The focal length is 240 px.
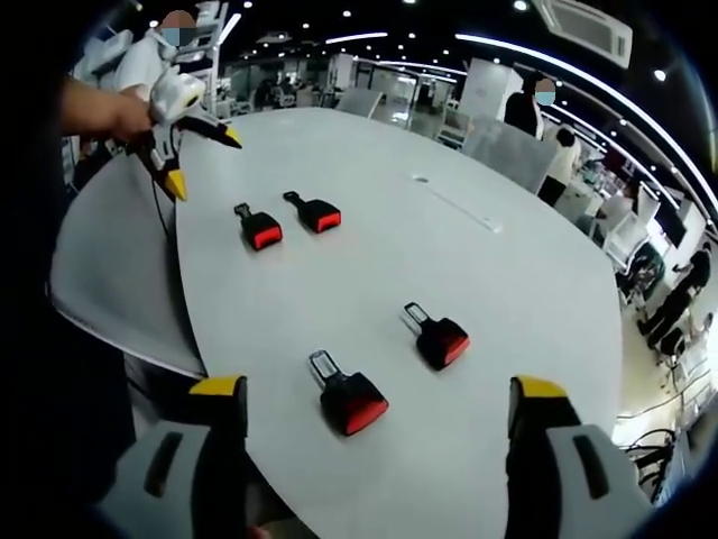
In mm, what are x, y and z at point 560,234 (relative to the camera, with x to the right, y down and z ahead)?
(643, -135, 596)

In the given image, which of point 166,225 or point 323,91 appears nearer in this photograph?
point 166,225

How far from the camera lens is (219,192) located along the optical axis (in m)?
0.442

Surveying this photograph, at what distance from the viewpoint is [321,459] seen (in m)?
0.162

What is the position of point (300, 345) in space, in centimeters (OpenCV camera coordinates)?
(-7.3, 7.6, 24.1)

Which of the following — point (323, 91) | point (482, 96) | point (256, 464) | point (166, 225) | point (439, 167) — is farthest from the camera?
point (323, 91)

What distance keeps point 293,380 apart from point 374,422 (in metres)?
0.090

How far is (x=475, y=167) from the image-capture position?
33.87 inches

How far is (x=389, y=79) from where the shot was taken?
4412 millimetres

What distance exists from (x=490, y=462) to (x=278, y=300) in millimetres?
311

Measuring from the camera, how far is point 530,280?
0.384 meters

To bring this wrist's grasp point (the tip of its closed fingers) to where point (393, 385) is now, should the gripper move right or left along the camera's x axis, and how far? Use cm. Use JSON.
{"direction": "right", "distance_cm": 2.2}

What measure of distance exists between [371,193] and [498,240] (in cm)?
29.9

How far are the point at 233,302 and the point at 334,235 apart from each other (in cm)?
19.1

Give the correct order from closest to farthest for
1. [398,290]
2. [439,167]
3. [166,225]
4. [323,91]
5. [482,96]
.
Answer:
[398,290] → [166,225] → [439,167] → [482,96] → [323,91]

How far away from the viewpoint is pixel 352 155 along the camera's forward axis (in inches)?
27.26

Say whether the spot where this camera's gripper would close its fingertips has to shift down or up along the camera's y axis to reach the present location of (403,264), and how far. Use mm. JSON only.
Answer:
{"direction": "up", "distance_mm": 77}

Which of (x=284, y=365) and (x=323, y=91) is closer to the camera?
(x=284, y=365)

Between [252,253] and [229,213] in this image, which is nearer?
[252,253]

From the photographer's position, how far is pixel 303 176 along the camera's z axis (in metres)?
0.528

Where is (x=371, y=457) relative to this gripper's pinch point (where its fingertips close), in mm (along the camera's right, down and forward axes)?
(-1, 105, 45)

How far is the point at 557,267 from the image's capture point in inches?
17.34

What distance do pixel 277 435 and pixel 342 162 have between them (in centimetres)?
65.8

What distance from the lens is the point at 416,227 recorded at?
433mm

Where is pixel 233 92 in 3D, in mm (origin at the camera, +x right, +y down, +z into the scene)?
(-2946, -3988, 3419)

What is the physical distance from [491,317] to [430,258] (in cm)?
13.5

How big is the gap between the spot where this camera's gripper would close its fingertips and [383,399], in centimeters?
8.0
